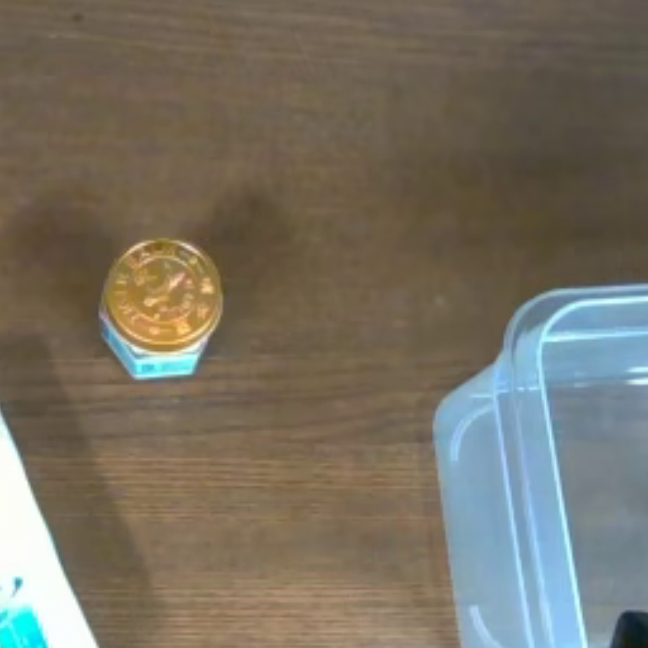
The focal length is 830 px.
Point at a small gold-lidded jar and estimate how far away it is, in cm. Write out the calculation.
Pixel: (163, 289)
Endpoints: (99, 308), (221, 308)
Size in the image = 221 − 99 = 122 px
Physical size ≈ 4.1 cm
Distance = focal length × physical size ÷ size in the image = 830 × 4.1 ÷ 122 = 27.9 cm
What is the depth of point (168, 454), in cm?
31.3
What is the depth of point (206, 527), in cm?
30.8
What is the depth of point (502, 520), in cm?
30.7
